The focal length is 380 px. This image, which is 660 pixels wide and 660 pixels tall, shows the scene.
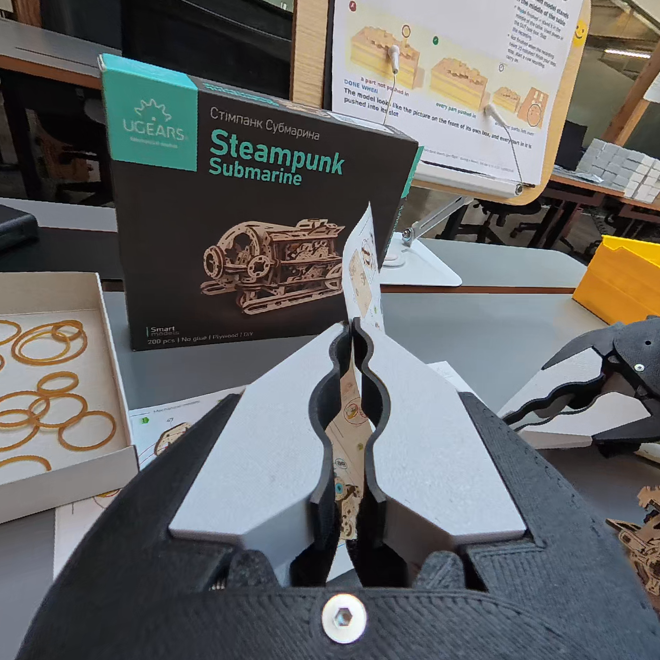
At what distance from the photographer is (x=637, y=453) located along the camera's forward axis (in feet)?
1.01

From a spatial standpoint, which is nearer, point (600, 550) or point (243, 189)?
point (600, 550)

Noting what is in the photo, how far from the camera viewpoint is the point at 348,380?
15.3 centimetres

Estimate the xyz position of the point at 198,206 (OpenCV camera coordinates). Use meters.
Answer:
(-0.077, -0.072, 0.237)

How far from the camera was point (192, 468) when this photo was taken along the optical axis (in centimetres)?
7.7

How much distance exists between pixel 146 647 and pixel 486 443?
67 mm

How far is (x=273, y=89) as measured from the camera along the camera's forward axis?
1.16 m

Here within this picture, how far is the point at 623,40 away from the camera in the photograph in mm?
4633

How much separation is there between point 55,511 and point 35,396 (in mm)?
81

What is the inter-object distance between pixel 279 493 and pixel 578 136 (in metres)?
4.47

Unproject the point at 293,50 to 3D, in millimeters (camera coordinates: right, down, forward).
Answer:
(-27, -223, 324)

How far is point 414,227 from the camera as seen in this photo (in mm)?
570

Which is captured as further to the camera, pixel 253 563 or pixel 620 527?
pixel 620 527

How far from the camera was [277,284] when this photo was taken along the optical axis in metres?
0.30

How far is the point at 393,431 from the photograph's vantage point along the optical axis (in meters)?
0.08

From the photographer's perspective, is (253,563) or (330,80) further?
(330,80)

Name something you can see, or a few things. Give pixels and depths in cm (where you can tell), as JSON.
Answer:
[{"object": "shallow white tray", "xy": [110, 345]}, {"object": "instruction sheet", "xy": [441, 29], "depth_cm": 36.2}, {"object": "instruction booklet", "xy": [363, 267], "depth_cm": 14.9}, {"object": "yellow bin", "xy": [626, 277], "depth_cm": 51.5}, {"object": "kit box", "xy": [246, 209], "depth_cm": 25.0}]

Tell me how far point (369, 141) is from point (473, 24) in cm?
23.1
